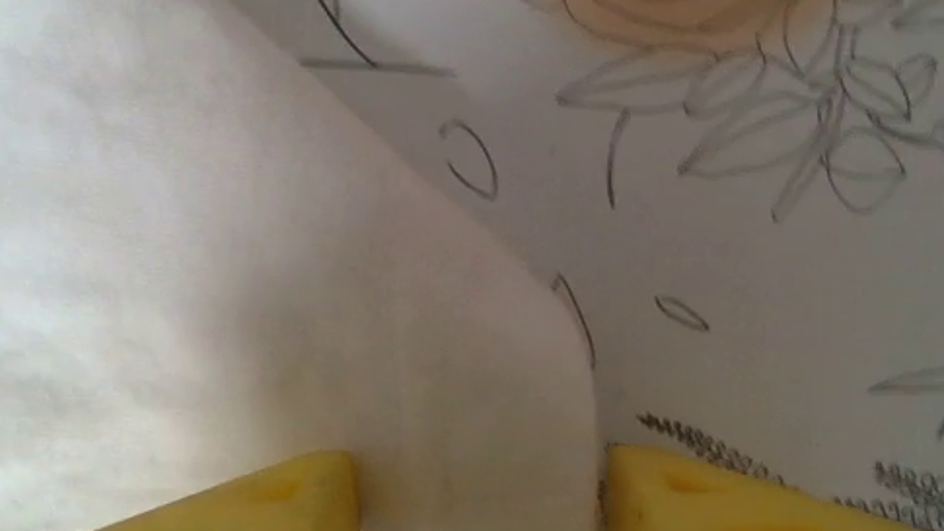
- finger alignment to the cream t-shirt located at x=137, y=214 (centimeters; use signs: + is right and down): -4, -3
- remaining end effector advance to the cream t-shirt located at x=137, y=214 (centimeters): 1
